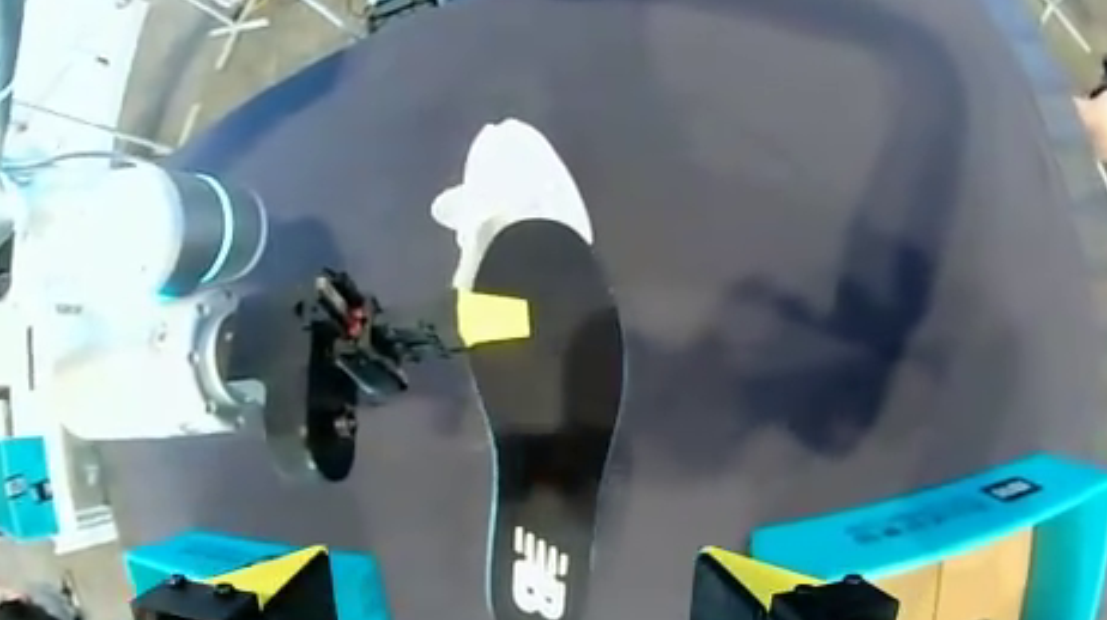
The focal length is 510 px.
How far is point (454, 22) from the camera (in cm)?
51.1
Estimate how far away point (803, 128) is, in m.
0.40
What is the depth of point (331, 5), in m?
1.51
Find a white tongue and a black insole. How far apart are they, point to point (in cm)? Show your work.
White tongue: at (516, 180), depth ≈ 40.4 cm
Black insole: at (549, 388), depth ≈ 27.1 cm
Gap in the image plane ≈ 16.8 cm
Depth gap = 40.4 - 27.1 = 13.3 cm
Total distance = sqrt(gap in the image plane^2 + depth gap^2) = sqrt(16.8^2 + 13.3^2) = 21.4 cm
